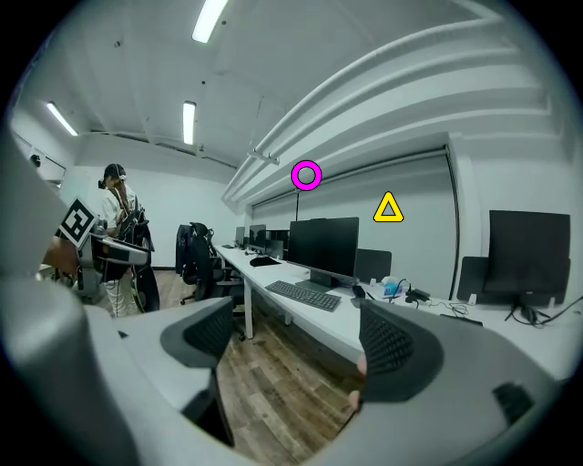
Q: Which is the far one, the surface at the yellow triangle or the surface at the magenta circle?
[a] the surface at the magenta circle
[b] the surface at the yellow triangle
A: a
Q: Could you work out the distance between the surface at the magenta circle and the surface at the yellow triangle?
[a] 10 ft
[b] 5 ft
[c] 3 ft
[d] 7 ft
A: c
